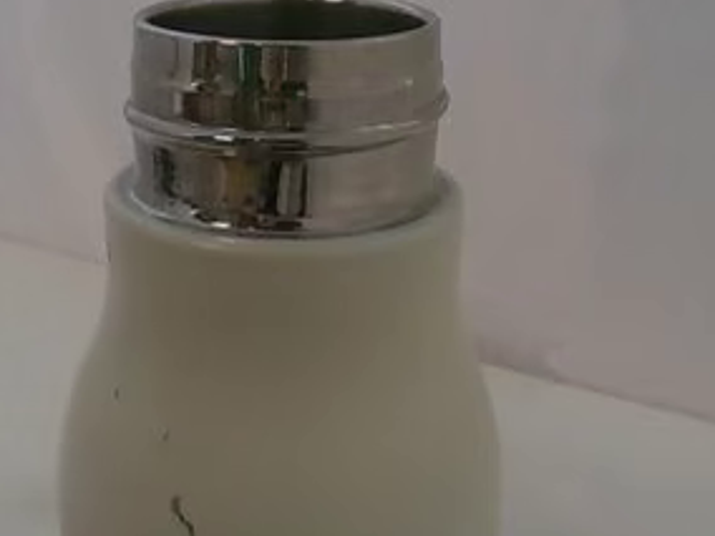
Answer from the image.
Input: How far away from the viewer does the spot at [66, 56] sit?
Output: It's about 56.9 cm away.
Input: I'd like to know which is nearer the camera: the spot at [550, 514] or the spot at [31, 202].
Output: The spot at [550, 514] is nearer.
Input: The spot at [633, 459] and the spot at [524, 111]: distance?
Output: That's roughly 16.4 cm.
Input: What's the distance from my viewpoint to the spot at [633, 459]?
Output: Somewhere near 45.4 cm.
